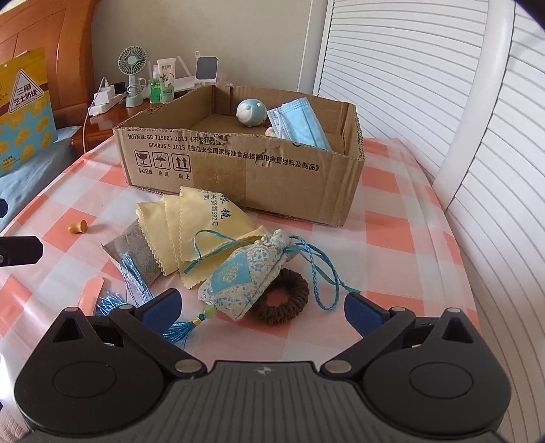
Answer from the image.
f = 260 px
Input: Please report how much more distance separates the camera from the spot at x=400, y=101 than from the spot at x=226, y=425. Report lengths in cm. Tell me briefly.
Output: 40.2cm, approximately.
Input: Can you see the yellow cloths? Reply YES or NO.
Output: YES
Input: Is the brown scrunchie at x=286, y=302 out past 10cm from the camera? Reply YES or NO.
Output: YES
